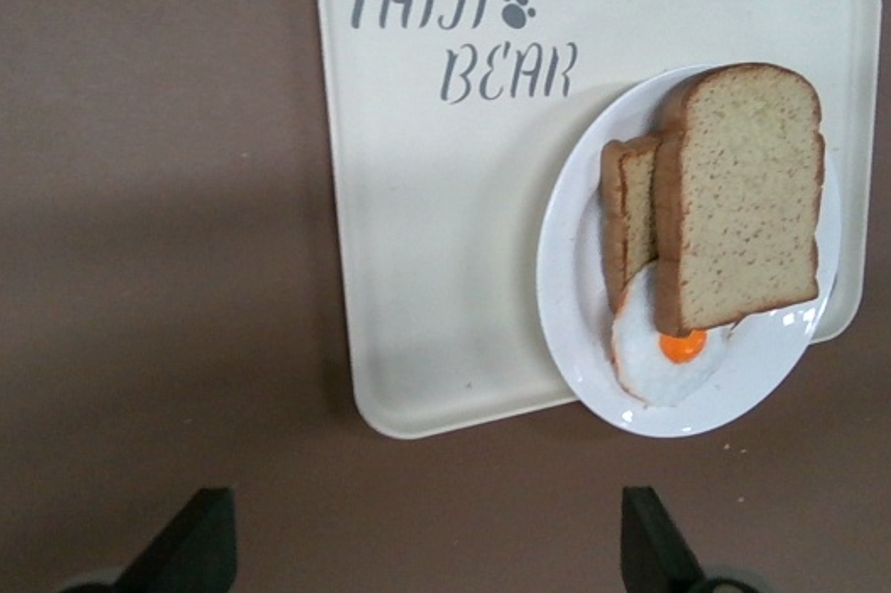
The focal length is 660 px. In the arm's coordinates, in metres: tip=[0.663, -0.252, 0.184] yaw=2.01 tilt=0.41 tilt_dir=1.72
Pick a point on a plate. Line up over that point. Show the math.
Plate: at (768, 342)
Going straight down, the gripper lands at: (309, 307)
Gap right in the image ≈ 0.289 m
Gap up in the image ≈ -0.054 m
Image right, in the arm's axes = (cos(yaw), sin(yaw)) = (cos(2.01), sin(2.01)) = (-0.425, 0.905)
Image up, in the arm's axes = (-sin(yaw), cos(yaw)) = (-0.905, -0.425)
Move = gap right × image right + gap up × image up = 0.289 × (-0.425, 0.905) + (-0.054) × (-0.905, -0.425) = (-0.074, 0.284) m
Target = tip + move = (0.663, -0.252) + (-0.074, 0.284) = (0.589, 0.032) m
Distance to move = √((-0.074)² + 0.284²) = 0.293 m
Lined up before moving (within 0.02 m)? 0.293 ≥ 0.02, so no
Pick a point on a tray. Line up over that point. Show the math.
Tray: at (479, 46)
Going straight down, the gripper lands at: (309, 307)
Gap right in the image ≈ 0.097 m
Gap up in the image ≈ 0.131 m
Image right, in the arm's axes = (cos(yaw), sin(yaw)) = (cos(2.01), sin(2.01)) = (-0.425, 0.905)
Image up, in the arm's axes = (-sin(yaw), cos(yaw)) = (-0.905, -0.425)
Move = gap right × image right + gap up × image up = 0.097 × (-0.425, 0.905) + 0.131 × (-0.905, -0.425) = (-0.160, 0.032) m
Target = tip + move = (0.663, -0.252) + (-0.160, 0.032) = (0.503, -0.220) m
Distance to move = √((-0.160)² + 0.032²) = 0.163 m
Lined up before moving (within 0.02 m)? 0.163 ≥ 0.02, so no
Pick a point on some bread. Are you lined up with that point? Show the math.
Bread: at (739, 161)
Going straight down, the gripper lands at: (309, 307)
Gap right in the image ≈ 0.222 m
Gap up in the image ≈ 0.069 m
Image right, in the arm's axes = (cos(yaw), sin(yaw)) = (cos(2.01), sin(2.01)) = (-0.425, 0.905)
Image up, in the arm's axes = (-sin(yaw), cos(yaw)) = (-0.905, -0.425)
Move = gap right × image right + gap up × image up = 0.222 × (-0.425, 0.905) + 0.069 × (-0.905, -0.425) = (-0.157, 0.172) m
Target = tip + move = (0.663, -0.252) + (-0.157, 0.172) = (0.506, -0.080) m
Distance to move = √((-0.157)² + 0.172²) = 0.233 m
Lined up (within 0.02 m)? 0.233 ≥ 0.02, so no
